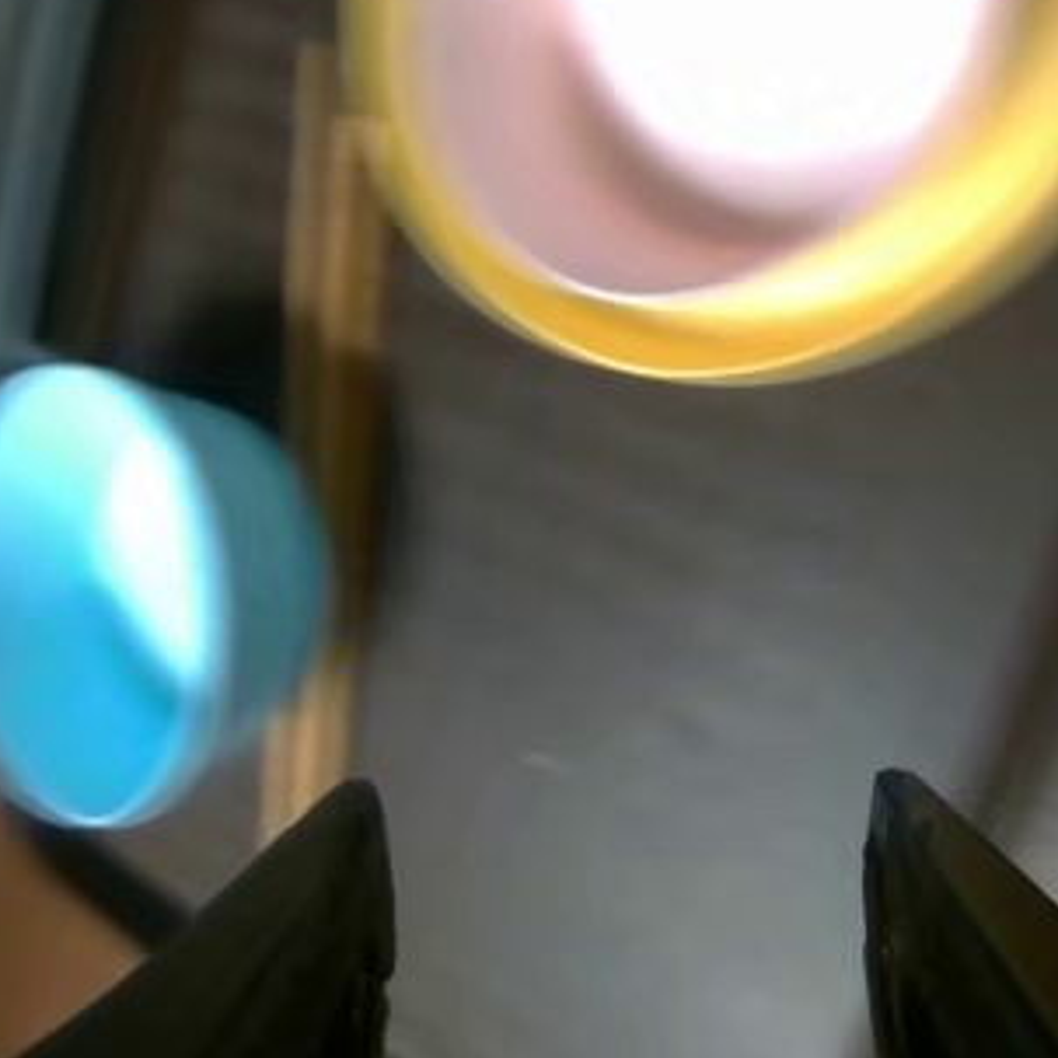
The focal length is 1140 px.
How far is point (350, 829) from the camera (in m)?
0.09
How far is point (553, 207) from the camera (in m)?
0.26
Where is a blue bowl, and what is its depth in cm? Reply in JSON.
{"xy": [130, 546], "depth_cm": 34.9}
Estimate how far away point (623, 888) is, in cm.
27.9
